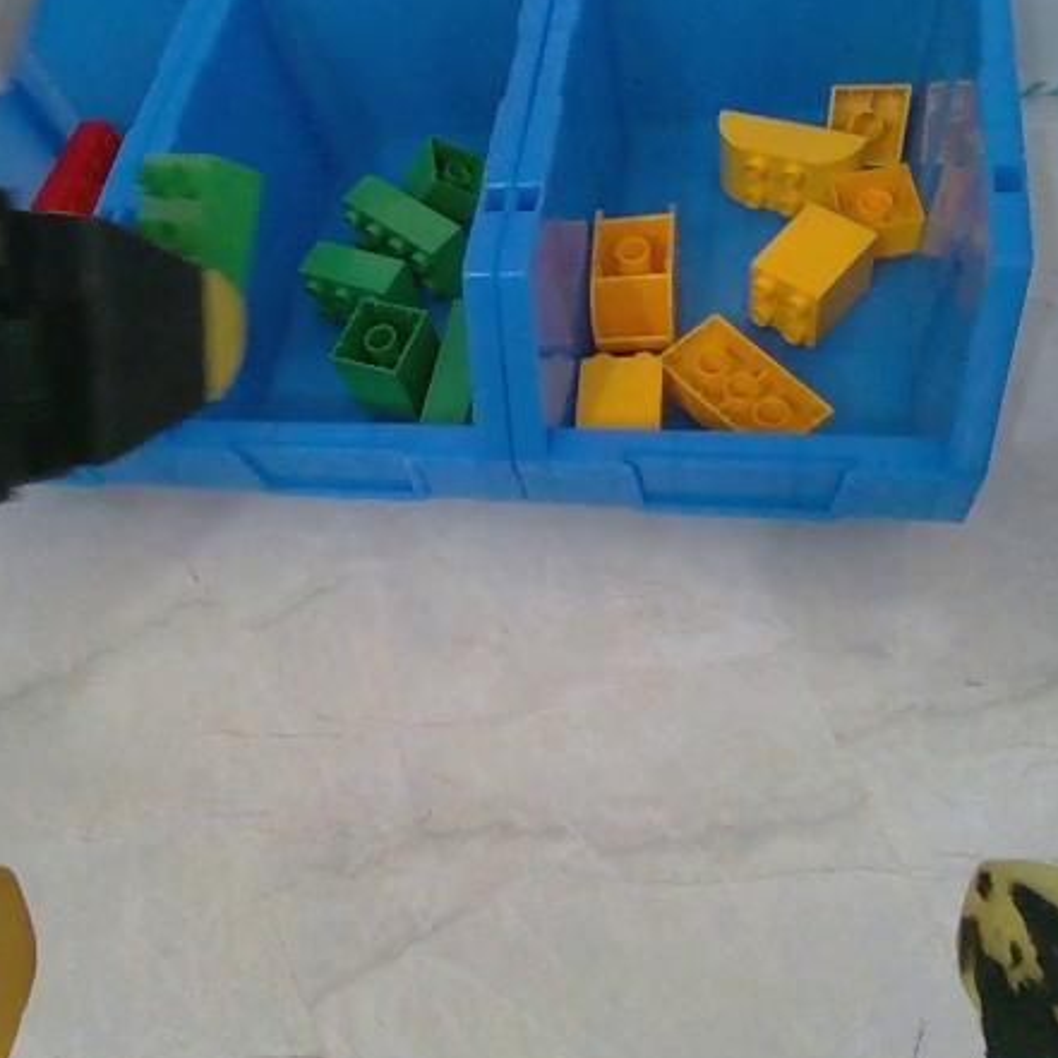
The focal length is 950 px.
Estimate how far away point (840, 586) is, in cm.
34.3
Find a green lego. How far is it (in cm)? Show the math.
Location: (397, 226)
Opposite edges: (394, 256), (428, 207)
Size in pixels = √((428 − 394)² + (256 − 207)²) = 60 px
Real size ≈ 2.7 cm
Distance from the camera = focal length × real size ÷ size in pixels = 950 × 2.7 ÷ 60 = 42.8 cm
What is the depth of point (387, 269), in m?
0.413
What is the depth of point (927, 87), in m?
0.376
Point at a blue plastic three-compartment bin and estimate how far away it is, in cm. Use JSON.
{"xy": [588, 87], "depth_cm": 36.6}
